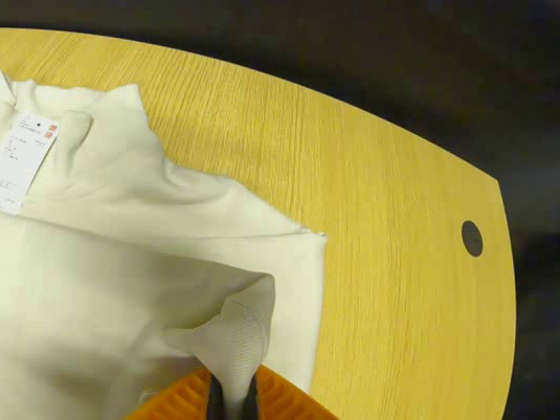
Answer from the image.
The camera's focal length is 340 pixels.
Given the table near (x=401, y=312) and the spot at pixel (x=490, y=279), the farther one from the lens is the spot at pixel (x=490, y=279).
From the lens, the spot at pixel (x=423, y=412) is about 0.26 meters away.
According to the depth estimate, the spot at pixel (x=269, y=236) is 0.25 meters from the camera.
